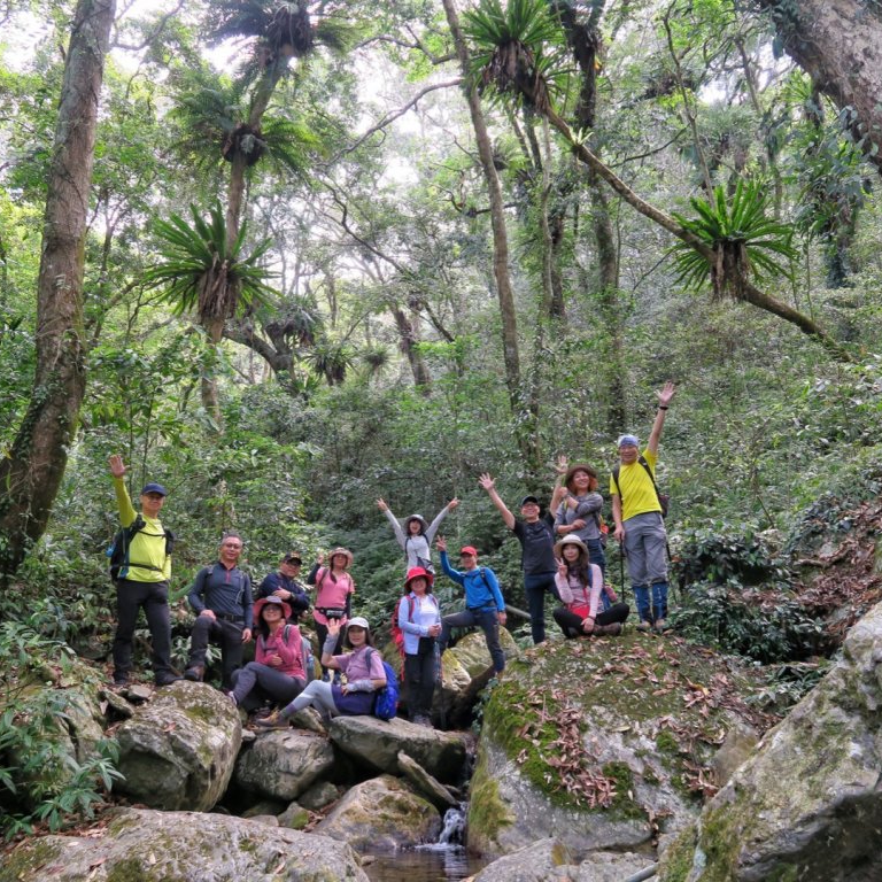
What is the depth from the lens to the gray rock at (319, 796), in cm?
567.8
